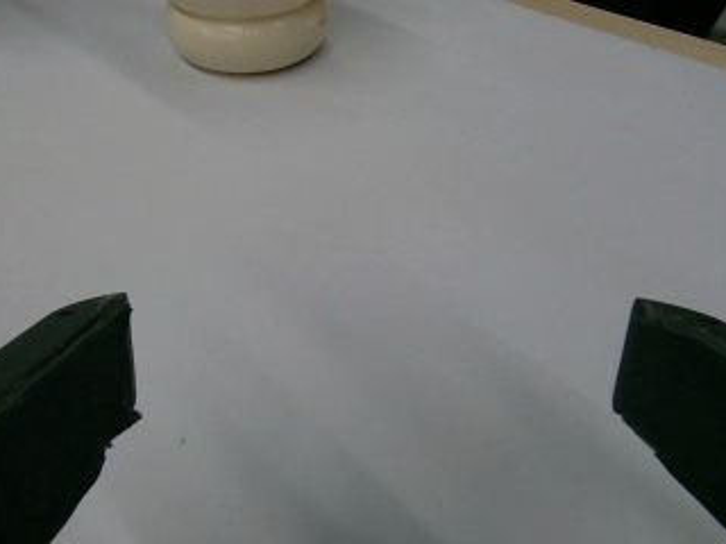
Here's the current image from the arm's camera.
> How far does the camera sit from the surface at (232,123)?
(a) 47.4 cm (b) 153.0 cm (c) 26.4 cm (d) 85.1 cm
c
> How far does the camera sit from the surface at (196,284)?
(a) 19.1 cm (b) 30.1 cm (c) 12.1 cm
a
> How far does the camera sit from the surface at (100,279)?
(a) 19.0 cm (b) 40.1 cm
a
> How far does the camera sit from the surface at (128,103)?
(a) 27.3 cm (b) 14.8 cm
a
